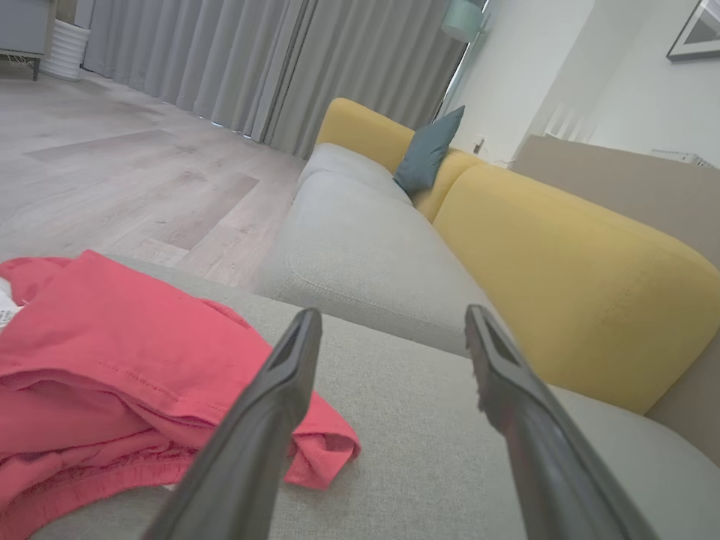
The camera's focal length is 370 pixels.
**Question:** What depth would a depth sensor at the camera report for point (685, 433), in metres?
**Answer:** 0.692 m.

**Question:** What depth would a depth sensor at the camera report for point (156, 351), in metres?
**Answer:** 0.240 m.

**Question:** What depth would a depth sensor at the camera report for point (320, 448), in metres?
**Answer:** 0.254 m.

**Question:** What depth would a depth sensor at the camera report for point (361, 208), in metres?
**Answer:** 1.147 m.

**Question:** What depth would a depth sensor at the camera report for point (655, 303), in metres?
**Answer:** 0.640 m.

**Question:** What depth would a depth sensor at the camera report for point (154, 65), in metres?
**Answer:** 3.300 m.

